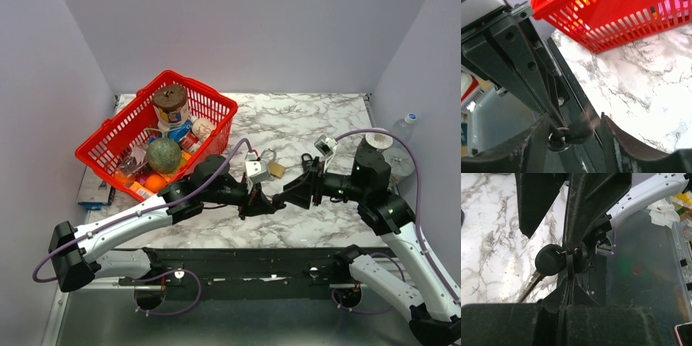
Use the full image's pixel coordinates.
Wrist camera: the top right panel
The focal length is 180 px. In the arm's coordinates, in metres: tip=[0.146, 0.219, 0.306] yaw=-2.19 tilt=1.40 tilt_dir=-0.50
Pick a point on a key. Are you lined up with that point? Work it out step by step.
Key: at (580, 129)
Where the gripper would land if it went straight down: (592, 126)
Gap right in the picture ~ -0.010 m
Gap up in the picture ~ -0.002 m
Picture right, in the arm's axes = (cos(yaw), sin(yaw)) = (cos(-2.19), sin(-2.19)) = (-0.580, -0.814)
Picture up, in the arm's axes = (-sin(yaw), cos(yaw)) = (0.814, -0.580)
Move = gap right * picture right + gap up * picture up = -0.010 * (-0.580, -0.814) + (-0.002) * (0.814, -0.580) = (0.004, 0.009) m
Target = tip + move = (0.146, 0.219) + (0.004, 0.009) = (0.150, 0.228) m
Distance to move = sqrt(0.004**2 + 0.009**2) = 0.010 m
Lined up (within 0.02 m)? 0.010 < 0.02, so yes
